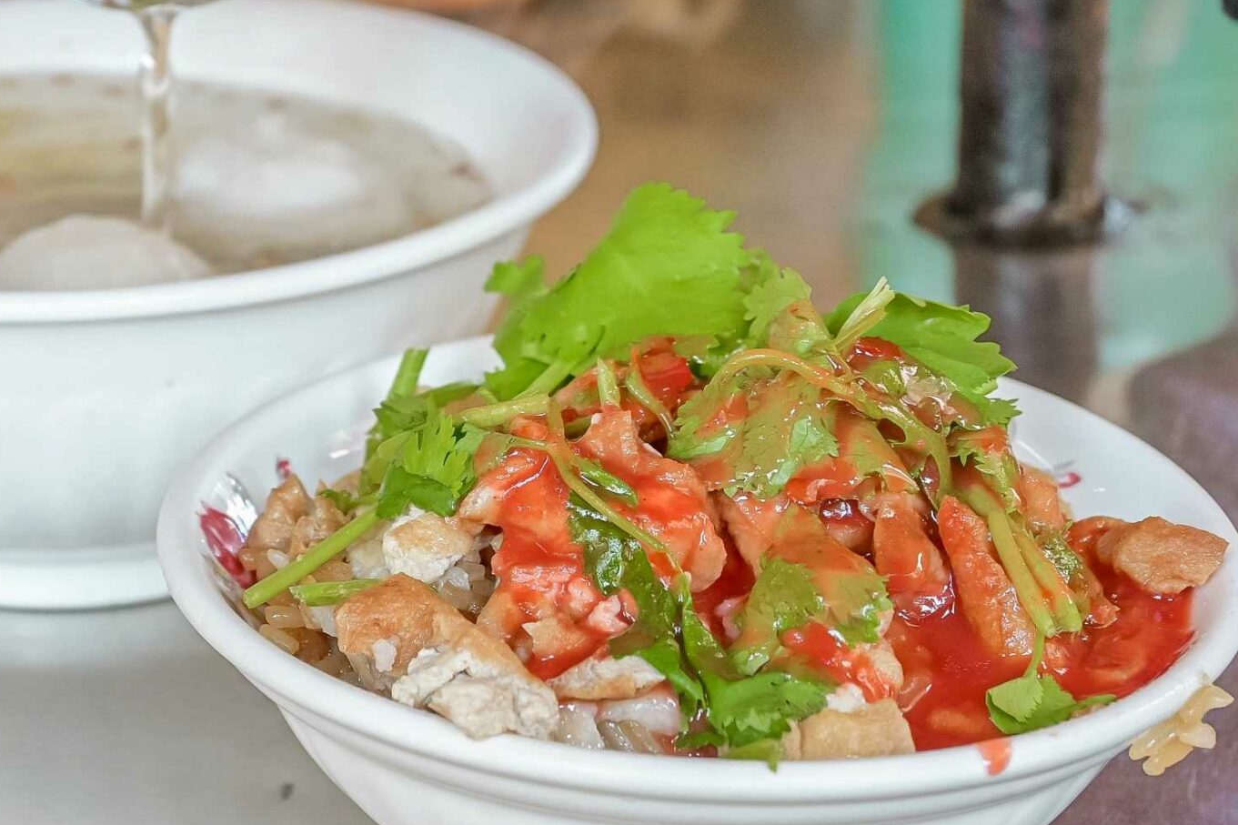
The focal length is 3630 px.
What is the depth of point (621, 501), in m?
0.404
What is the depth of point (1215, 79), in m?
0.704
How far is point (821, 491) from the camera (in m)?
0.407
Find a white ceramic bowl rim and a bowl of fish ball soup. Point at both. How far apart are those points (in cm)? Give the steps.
White ceramic bowl rim: at (642, 768), depth ~ 37.4 cm
Bowl of fish ball soup: at (57, 256), depth ~ 48.2 cm
Difference across the image ~ 8.8 cm
Depth difference = 48.2 - 37.4 = 10.8 cm
Distance = sqrt(difference across the image**2 + depth difference**2) = sqrt(8.8**2 + 10.8**2) = 13.9 cm
